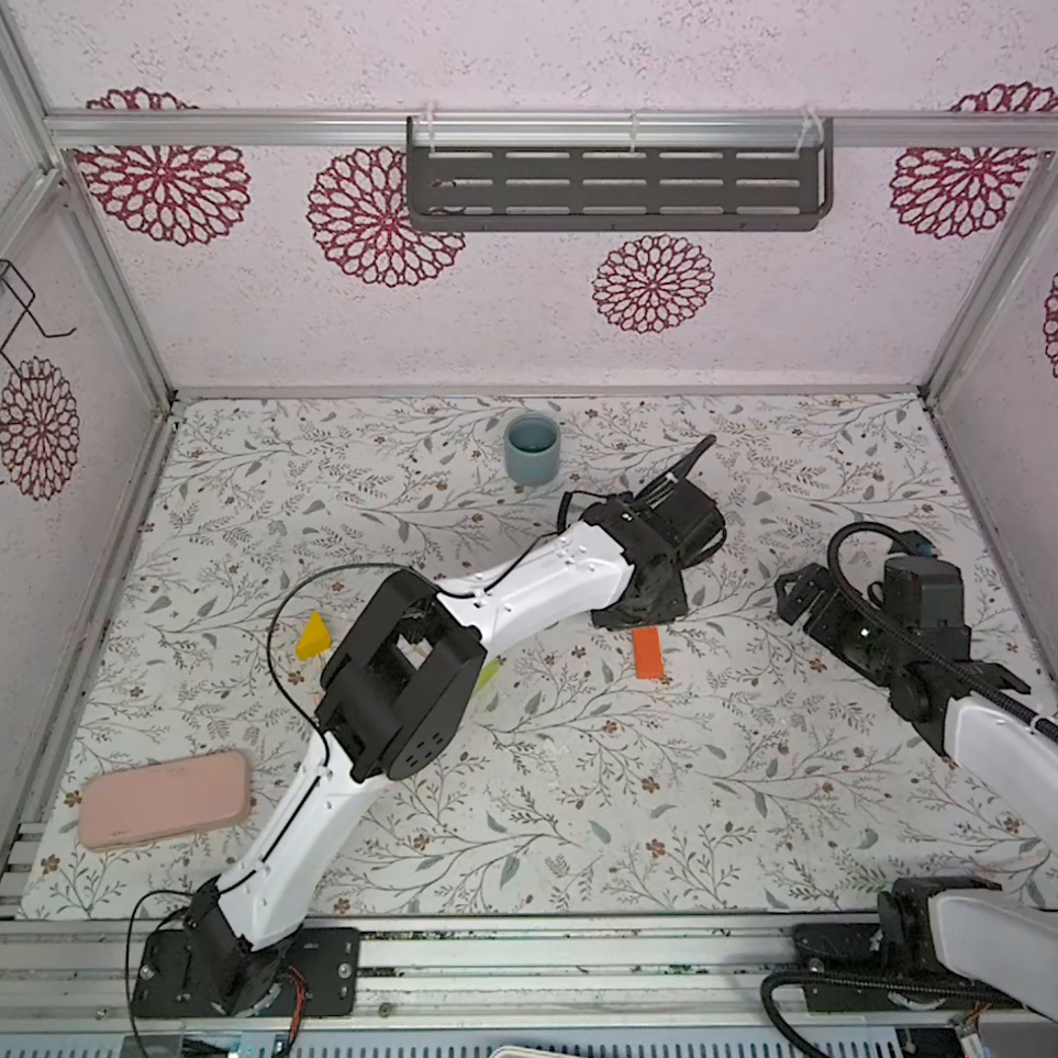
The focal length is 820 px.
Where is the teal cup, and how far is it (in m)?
(531, 445), 1.111 m
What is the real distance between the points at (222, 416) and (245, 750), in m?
0.524
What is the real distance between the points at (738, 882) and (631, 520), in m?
0.395
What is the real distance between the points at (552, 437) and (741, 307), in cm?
34.5
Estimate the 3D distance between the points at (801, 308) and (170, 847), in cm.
104.3
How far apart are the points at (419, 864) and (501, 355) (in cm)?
71.4
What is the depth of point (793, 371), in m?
1.278
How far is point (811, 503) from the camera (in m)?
1.115
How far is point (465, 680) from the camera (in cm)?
54.8
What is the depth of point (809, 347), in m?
1.236
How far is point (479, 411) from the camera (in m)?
1.223
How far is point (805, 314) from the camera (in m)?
1.194
